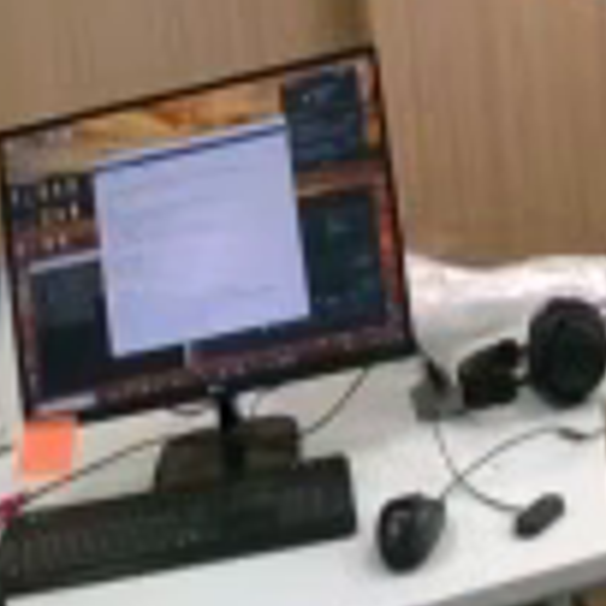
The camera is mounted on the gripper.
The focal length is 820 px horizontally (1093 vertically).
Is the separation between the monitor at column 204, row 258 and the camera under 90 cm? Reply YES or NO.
NO

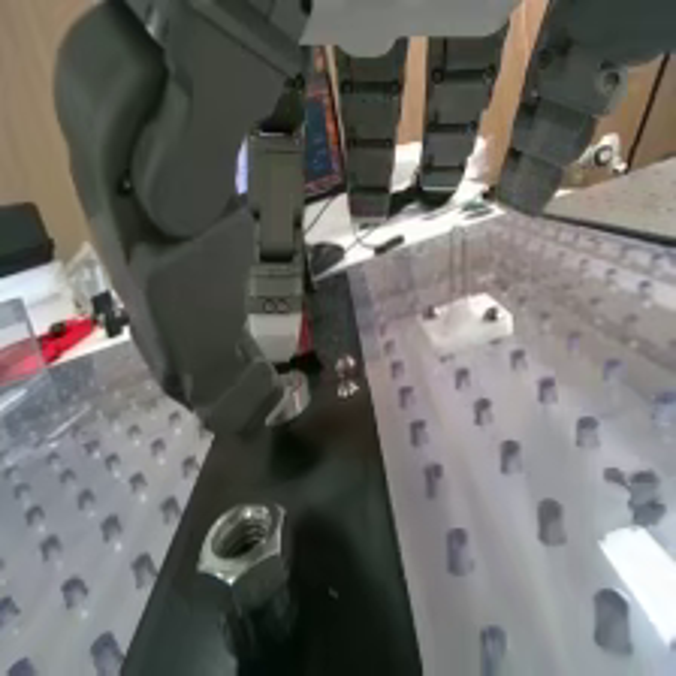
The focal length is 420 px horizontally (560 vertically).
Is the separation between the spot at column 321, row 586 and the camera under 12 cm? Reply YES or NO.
YES

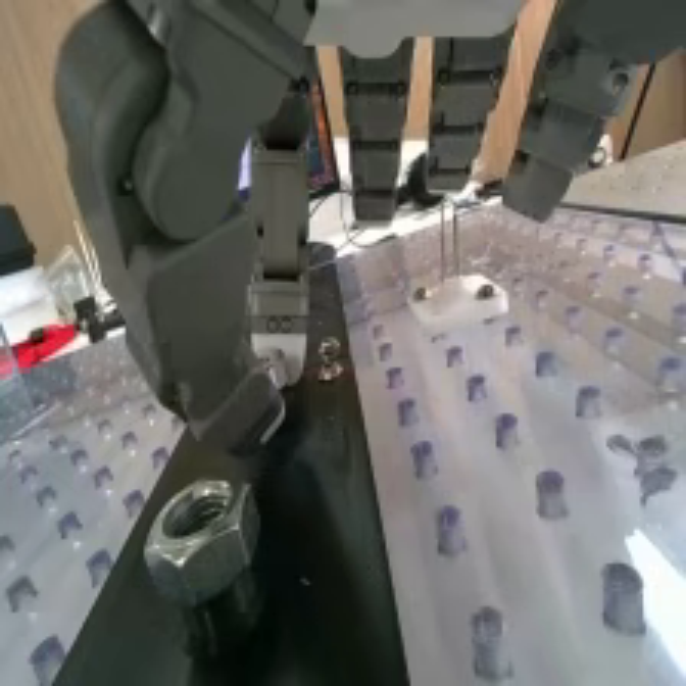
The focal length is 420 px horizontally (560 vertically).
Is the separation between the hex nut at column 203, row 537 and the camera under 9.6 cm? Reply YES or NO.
YES

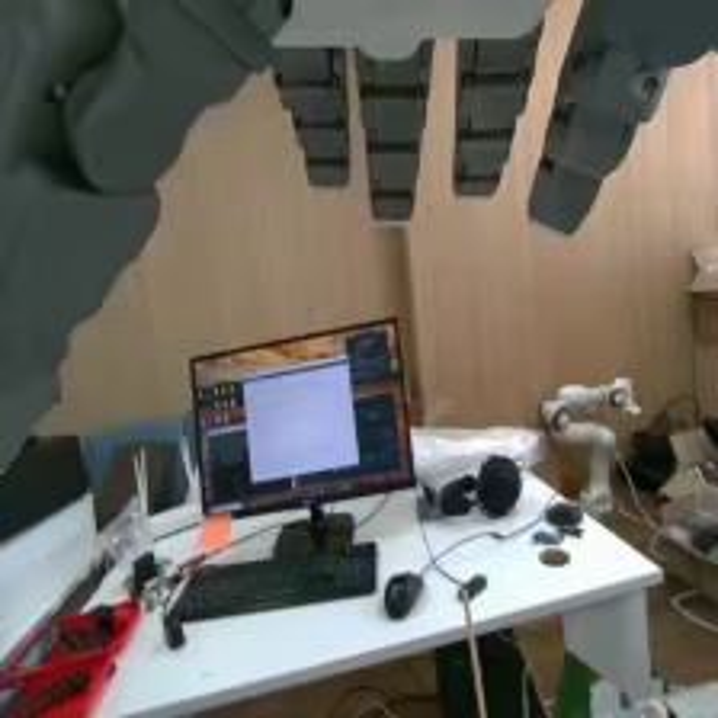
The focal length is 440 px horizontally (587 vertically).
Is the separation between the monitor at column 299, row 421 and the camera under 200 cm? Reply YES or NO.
YES

